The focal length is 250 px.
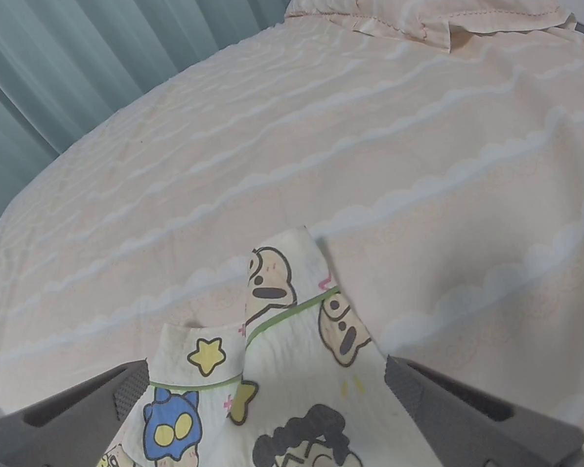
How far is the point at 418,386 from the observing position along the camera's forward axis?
0.072 m

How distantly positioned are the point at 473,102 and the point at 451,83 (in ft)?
0.136

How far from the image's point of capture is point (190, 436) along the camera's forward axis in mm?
97

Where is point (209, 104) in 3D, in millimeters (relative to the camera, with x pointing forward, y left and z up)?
(388, 136, 221)

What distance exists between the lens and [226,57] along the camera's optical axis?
0.611 metres

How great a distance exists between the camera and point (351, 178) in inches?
7.25

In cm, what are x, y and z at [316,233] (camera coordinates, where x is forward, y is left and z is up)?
(16.5, -1.6, 0.0)

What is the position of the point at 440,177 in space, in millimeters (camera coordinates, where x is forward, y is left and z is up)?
(160, -102, 38)

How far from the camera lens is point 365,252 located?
0.480ft

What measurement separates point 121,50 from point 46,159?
77.8cm

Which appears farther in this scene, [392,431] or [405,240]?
[405,240]

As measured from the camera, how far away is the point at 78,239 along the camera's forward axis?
0.272 meters

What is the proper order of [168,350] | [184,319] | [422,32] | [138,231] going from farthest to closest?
[422,32] → [138,231] → [184,319] → [168,350]

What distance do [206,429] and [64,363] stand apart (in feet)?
0.586

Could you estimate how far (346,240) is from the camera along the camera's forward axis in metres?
0.155

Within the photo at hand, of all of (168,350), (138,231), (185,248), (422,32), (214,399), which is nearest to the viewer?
(214,399)

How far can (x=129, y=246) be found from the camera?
223 millimetres

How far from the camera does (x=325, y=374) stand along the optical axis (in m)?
0.107

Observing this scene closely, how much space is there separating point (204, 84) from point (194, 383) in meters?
0.570

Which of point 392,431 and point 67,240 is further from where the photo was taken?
point 67,240

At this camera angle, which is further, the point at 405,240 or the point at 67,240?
the point at 67,240

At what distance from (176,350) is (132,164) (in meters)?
0.337
